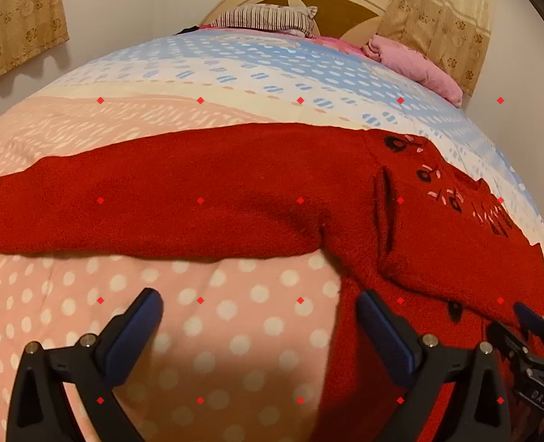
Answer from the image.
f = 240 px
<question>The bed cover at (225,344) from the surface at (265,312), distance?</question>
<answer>2.7 centimetres</answer>
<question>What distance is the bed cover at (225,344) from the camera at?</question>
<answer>9.8 centimetres</answer>
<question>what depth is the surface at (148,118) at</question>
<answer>21.7 centimetres</answer>
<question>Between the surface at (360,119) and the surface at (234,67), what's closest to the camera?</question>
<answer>the surface at (360,119)</answer>
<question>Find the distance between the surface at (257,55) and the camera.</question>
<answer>48.9 centimetres</answer>
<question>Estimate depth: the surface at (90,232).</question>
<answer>11.2 centimetres</answer>
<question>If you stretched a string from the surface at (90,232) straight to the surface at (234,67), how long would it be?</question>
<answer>37.2 centimetres</answer>
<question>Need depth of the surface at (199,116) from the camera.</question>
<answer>22.6 centimetres</answer>
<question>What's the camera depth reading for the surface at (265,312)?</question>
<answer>11.2 centimetres</answer>
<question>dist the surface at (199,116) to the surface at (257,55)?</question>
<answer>40.8 centimetres</answer>
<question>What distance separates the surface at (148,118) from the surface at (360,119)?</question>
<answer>27.4 centimetres</answer>
